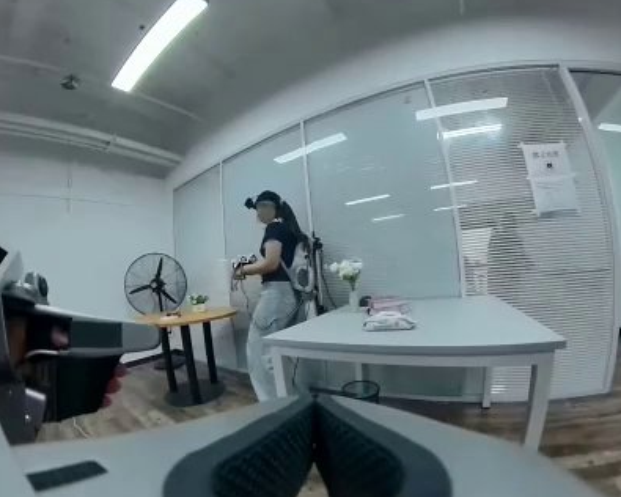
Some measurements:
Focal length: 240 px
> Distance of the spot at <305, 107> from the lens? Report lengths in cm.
220
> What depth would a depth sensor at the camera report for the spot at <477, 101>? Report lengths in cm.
142
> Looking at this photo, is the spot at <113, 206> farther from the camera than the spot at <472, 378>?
Yes
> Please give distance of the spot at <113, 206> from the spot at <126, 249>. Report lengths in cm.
64
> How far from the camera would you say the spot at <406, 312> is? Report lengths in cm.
115
